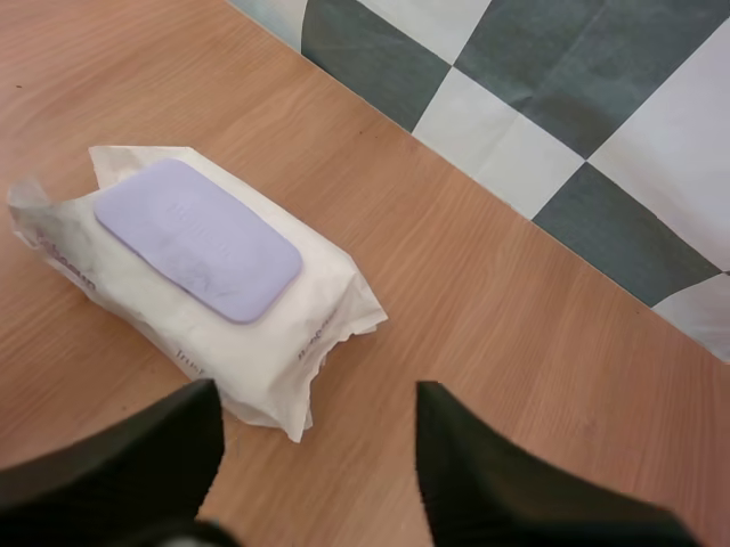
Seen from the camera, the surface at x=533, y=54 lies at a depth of 0.388 m.
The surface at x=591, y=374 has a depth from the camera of 0.397 m.
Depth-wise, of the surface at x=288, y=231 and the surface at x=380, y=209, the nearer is the surface at x=288, y=231.
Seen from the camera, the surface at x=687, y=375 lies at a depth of 0.434 m.
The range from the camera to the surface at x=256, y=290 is 0.254 m.
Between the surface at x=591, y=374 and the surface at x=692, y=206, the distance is 0.171 m.
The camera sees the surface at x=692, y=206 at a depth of 0.382 m.
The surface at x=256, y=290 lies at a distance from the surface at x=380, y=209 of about 0.188 m.
